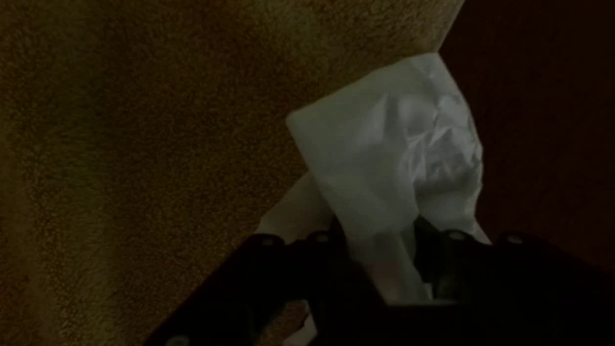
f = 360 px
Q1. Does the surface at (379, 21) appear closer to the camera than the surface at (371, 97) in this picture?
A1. Nope.

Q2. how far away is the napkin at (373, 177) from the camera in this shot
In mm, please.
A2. It's 129 millimeters away.

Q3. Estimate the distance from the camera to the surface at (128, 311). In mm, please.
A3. The surface at (128, 311) sits about 175 millimeters away.

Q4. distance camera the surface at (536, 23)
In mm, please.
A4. Around 171 millimeters.

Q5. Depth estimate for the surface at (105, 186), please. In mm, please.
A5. Somewhere near 175 millimeters.

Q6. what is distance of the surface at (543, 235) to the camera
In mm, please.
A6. Roughly 167 millimeters from the viewpoint.

